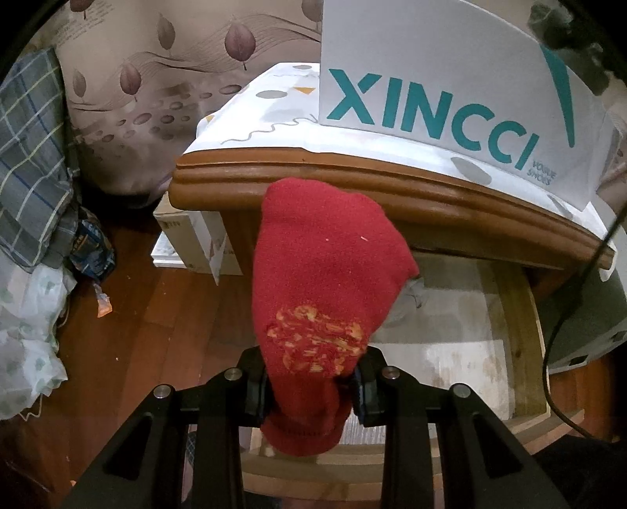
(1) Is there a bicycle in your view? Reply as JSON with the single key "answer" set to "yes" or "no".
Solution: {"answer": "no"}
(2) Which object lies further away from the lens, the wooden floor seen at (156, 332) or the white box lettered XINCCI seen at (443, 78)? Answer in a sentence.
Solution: Ranking the wooden floor seen at (156, 332) and the white box lettered XINCCI seen at (443, 78) by depth, the farther comes out as the wooden floor.
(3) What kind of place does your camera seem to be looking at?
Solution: A cluttered room in a home
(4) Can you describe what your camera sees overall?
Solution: Your black gripper is holding a red fabric item with a yellowish pattern in front of a brown wooden piece of furniture with an open drawer. A white box with teal lettering stands on the cloth-covered top. Around it are a patterned curtain, a checked cloth and some plastic bags.
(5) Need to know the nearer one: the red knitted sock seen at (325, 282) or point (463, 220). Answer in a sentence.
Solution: Of the red knitted sock seen at (325, 282) and point (463, 220), the shallower in depth is the red knitted sock seen at (325, 282).
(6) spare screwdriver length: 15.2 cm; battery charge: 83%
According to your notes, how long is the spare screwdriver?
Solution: The spare screwdriver is 15.2 cm long.
